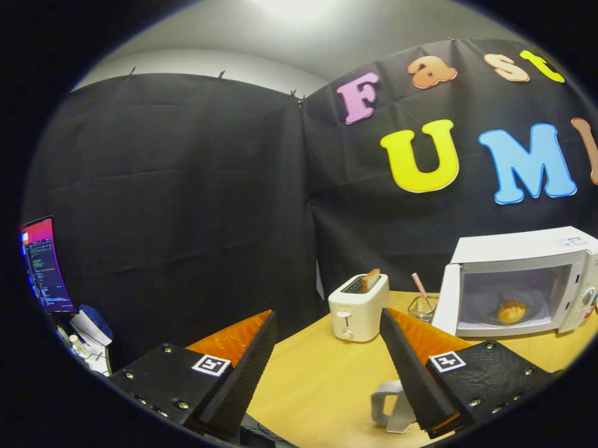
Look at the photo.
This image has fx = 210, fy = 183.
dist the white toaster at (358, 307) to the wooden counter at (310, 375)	23.1 centimeters.
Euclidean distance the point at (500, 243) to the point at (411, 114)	67.6 centimeters.
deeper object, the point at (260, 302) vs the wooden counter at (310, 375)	The point at (260, 302).
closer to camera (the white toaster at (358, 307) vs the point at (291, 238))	The white toaster at (358, 307).
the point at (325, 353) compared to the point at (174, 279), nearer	The point at (325, 353).
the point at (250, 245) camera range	85.5 centimeters.
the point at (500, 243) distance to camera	33.3 centimeters.
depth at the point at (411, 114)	66.8 centimeters.
